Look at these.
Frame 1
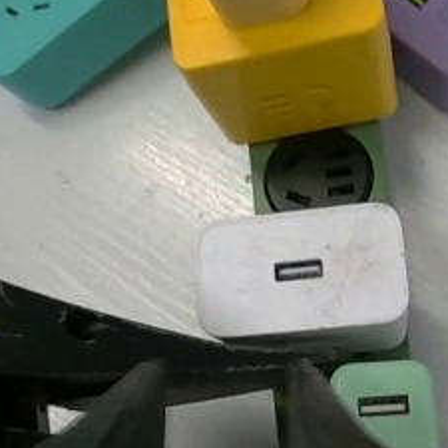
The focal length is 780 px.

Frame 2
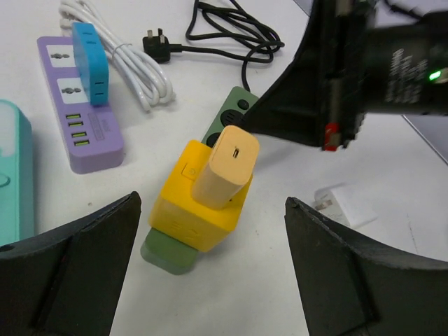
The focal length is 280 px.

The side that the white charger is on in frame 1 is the right.
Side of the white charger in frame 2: right.
